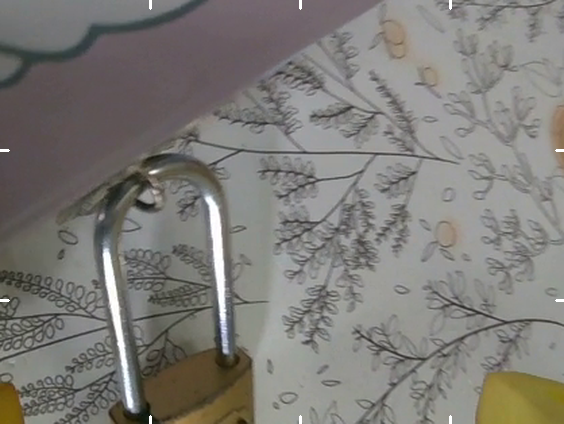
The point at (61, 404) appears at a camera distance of 105 millimetres.
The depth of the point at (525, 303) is 195 millimetres.
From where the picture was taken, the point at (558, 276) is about 209 millimetres away.
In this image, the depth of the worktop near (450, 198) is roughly 182 millimetres.
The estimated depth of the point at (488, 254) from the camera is 188 millimetres.
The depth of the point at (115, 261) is 80 millimetres.
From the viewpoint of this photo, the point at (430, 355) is 165 millimetres away.
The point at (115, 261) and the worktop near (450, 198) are 132 millimetres apart.
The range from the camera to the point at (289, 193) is 146 millimetres.
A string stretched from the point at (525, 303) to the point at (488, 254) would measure 25 millimetres.
